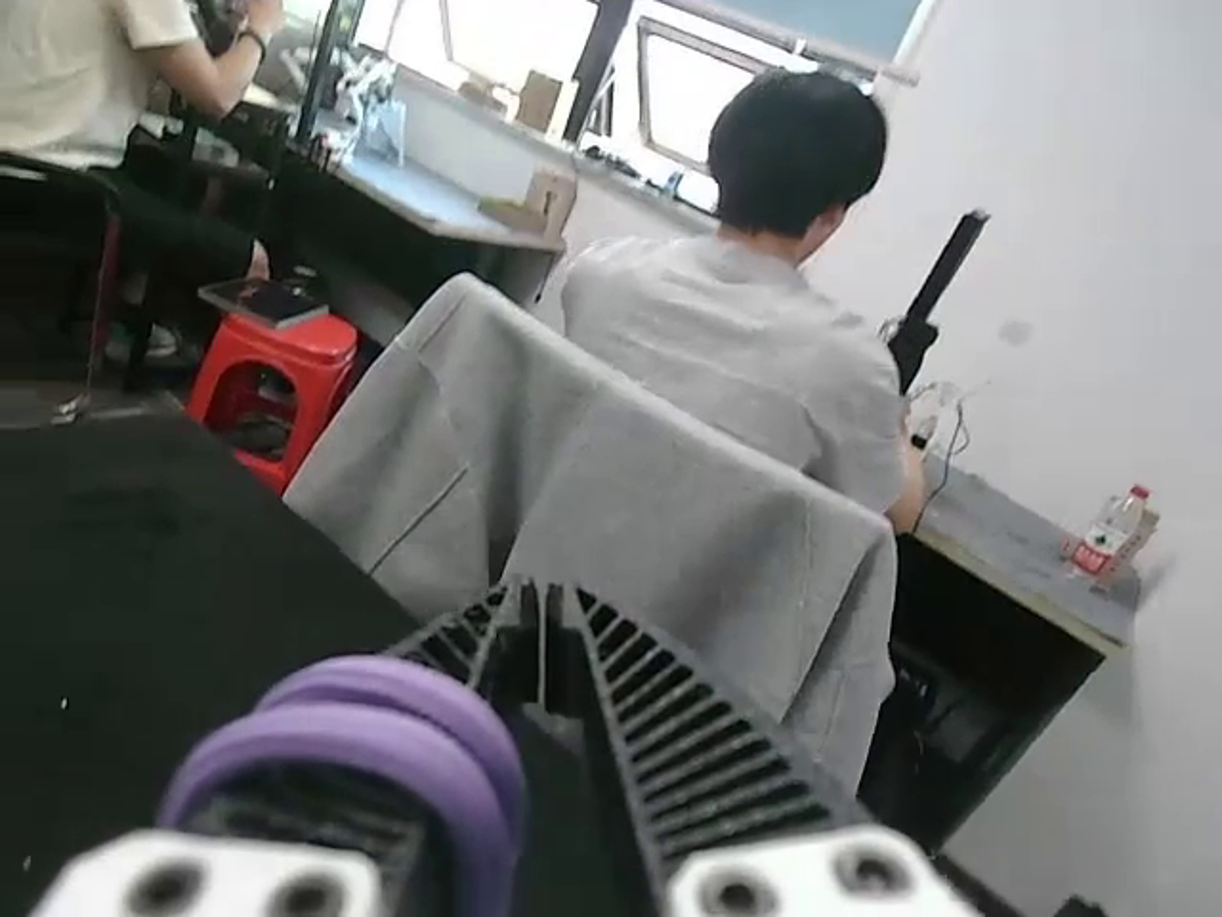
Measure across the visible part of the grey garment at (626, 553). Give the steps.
Physical size ~ 54.4 cm
Opposite edges: (354, 393), (879, 703)
Size in the image = sqrt((879 - 354)**2 + (703 - 393)**2) = 610 px
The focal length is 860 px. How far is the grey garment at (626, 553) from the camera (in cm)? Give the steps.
Distance = focal length * physical size / size in the image = 860 * 54.4 / 610 = 76.7 cm
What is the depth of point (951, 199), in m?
1.98
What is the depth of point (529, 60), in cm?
272.3
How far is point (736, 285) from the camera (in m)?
0.96
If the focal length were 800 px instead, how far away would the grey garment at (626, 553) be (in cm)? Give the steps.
Distance = focal length * physical size / size in the image = 800 * 54.4 / 610 = 71.3 cm
